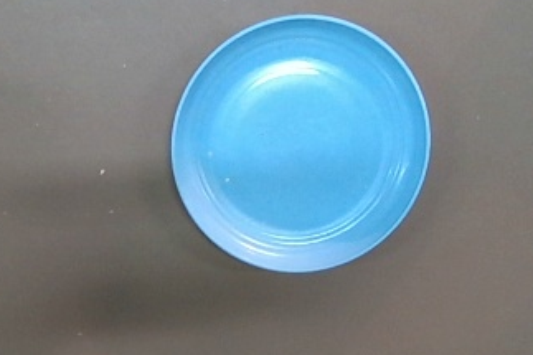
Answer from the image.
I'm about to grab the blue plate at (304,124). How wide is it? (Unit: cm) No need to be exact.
20cm
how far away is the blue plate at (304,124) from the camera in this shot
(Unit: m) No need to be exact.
0.50m
